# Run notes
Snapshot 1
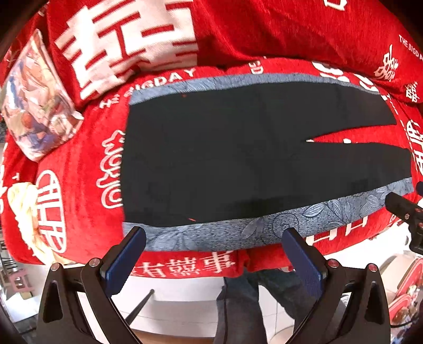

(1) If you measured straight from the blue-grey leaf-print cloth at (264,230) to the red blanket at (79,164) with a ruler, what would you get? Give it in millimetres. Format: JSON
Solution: {"estimate_mm": 446}
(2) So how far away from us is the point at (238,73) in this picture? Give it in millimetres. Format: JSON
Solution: {"estimate_mm": 359}
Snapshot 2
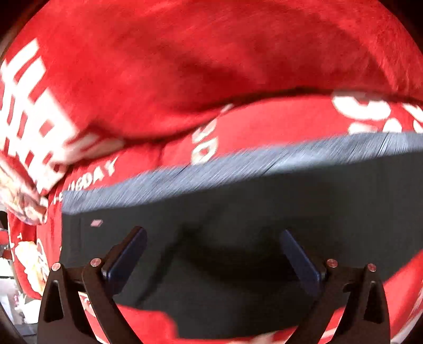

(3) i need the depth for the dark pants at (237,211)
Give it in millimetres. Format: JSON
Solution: {"estimate_mm": 162}
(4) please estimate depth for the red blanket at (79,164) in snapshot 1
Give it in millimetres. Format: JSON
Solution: {"estimate_mm": 309}
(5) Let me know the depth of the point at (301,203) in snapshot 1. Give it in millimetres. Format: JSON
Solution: {"estimate_mm": 257}
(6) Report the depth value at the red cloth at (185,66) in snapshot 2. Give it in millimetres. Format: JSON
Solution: {"estimate_mm": 114}
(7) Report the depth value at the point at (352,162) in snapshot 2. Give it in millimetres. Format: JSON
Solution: {"estimate_mm": 133}
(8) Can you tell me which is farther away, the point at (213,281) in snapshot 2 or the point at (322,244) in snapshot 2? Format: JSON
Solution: {"estimate": "point at (213,281) in snapshot 2"}
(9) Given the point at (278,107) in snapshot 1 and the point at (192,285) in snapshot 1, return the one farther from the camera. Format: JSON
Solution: {"estimate": "point at (192,285) in snapshot 1"}
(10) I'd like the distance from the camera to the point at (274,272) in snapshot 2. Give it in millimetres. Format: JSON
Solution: {"estimate_mm": 131}
